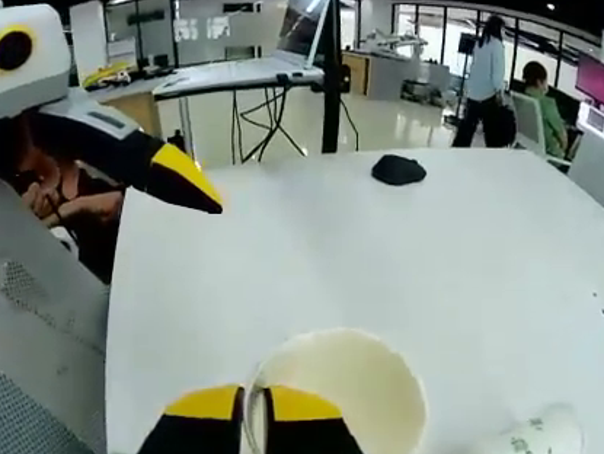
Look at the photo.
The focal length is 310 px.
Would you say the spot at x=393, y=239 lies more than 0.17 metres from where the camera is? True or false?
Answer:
True
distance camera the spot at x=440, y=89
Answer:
Around 4.64 metres
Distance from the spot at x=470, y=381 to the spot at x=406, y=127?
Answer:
Around 3.74 metres
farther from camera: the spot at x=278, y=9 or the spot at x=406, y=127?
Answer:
The spot at x=278, y=9
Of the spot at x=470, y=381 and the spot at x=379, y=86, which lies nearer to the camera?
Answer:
The spot at x=470, y=381
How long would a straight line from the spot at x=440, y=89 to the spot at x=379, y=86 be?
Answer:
Around 1.24 metres
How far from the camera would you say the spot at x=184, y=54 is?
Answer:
Around 4.80 metres
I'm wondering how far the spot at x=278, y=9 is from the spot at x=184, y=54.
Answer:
Around 2.00 metres
